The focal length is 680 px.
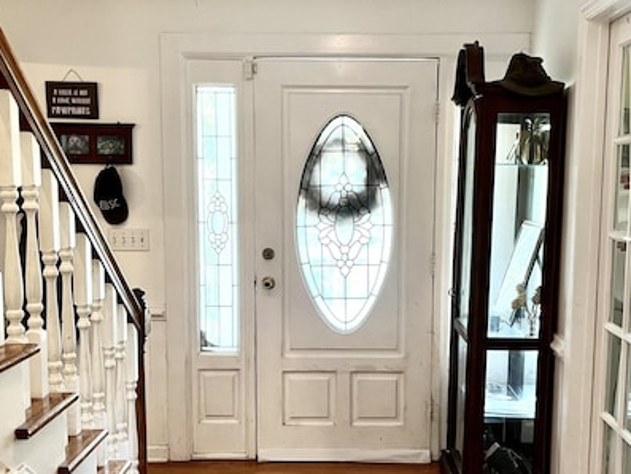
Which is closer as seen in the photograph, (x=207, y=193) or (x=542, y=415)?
(x=542, y=415)

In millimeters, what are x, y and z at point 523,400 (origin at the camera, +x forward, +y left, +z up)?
(2800, -876, -685)

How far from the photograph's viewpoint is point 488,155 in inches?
103

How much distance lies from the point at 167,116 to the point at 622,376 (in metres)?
2.27

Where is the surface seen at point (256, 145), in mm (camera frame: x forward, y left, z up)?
(3309, 279, 435)

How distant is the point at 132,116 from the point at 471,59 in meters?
1.60

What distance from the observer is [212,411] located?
11.2 ft

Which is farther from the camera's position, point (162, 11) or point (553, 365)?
point (162, 11)

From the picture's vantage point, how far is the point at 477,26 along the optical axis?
3.24 m

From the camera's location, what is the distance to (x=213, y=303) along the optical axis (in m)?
3.40

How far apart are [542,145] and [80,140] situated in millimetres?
2099

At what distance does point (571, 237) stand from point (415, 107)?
1.09 meters

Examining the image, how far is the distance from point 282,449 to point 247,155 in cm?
148

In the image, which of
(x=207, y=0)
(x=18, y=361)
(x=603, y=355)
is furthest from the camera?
(x=207, y=0)

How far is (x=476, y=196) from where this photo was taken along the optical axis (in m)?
2.66

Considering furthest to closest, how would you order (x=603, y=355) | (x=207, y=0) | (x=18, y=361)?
(x=207, y=0) > (x=603, y=355) > (x=18, y=361)

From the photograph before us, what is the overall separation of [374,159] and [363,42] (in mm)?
548

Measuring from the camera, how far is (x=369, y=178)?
3.32m

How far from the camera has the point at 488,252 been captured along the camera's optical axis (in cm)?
266

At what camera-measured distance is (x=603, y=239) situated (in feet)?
7.97

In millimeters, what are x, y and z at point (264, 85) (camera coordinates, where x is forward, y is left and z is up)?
(3296, 239, 718)

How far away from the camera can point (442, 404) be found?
11.1ft
